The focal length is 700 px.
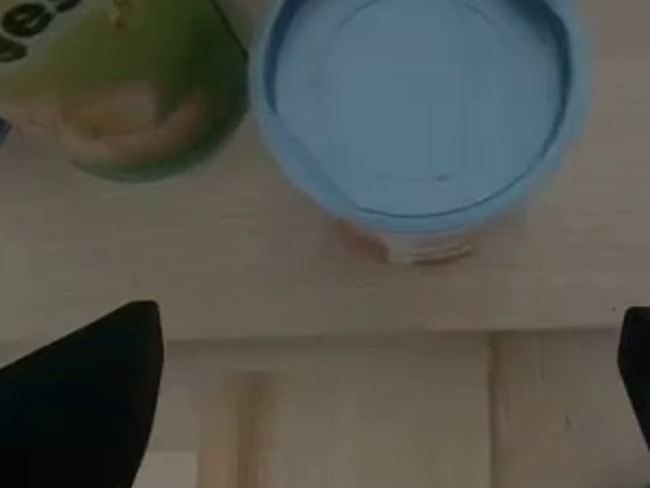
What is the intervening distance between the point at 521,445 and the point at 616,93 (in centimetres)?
10.8

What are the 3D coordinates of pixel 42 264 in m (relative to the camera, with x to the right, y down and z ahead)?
(-0.080, 0.006, 0.200)

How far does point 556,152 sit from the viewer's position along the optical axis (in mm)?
123

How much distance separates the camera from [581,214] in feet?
0.608

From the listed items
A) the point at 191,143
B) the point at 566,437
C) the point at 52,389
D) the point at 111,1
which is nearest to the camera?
the point at 52,389

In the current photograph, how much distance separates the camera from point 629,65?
0.623 ft

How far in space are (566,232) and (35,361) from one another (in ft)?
0.469

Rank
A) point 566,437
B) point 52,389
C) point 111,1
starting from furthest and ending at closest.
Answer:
point 566,437 > point 111,1 > point 52,389

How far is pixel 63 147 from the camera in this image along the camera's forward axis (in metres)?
0.175

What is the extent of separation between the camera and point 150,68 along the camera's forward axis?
0.148 meters

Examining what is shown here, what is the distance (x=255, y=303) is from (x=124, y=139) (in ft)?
0.182

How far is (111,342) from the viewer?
0.090m

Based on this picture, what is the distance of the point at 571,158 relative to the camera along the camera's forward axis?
0.617 feet

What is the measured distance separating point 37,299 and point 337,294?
0.278 feet

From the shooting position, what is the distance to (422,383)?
221 mm

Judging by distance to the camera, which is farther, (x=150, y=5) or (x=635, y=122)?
(x=635, y=122)

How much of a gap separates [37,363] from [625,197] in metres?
0.155

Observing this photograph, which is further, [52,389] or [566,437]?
[566,437]

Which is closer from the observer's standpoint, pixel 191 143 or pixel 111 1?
pixel 111 1

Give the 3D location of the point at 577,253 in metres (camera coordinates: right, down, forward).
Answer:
(0.067, 0.003, 0.184)

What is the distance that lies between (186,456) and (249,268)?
0.073m

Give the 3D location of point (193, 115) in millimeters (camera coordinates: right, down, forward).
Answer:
(-33, -32, 176)

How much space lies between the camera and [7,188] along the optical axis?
0.674 feet
